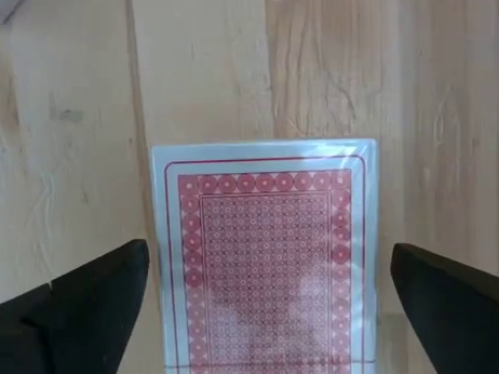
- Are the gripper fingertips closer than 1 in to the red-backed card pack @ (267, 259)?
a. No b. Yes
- b
